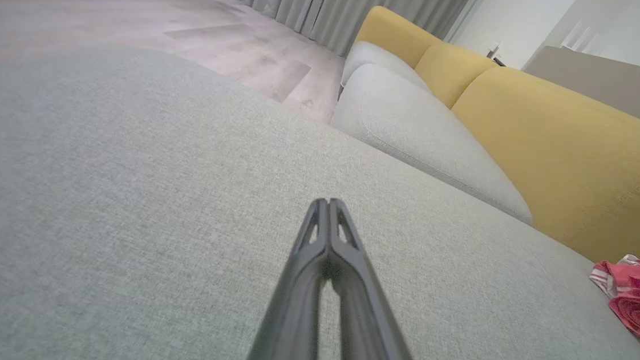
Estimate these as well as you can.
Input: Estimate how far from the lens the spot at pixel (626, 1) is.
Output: 135.4 cm
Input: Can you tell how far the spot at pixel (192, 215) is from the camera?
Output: 18.9 cm
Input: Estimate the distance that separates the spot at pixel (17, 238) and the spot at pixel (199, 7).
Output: 263.6 cm
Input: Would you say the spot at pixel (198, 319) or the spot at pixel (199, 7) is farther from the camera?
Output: the spot at pixel (199, 7)
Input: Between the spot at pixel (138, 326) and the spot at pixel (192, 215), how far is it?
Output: 7.4 cm
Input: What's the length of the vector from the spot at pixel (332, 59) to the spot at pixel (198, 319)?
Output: 312.3 cm
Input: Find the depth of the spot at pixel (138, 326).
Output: 13.1 cm
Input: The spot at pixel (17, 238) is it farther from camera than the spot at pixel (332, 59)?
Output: no
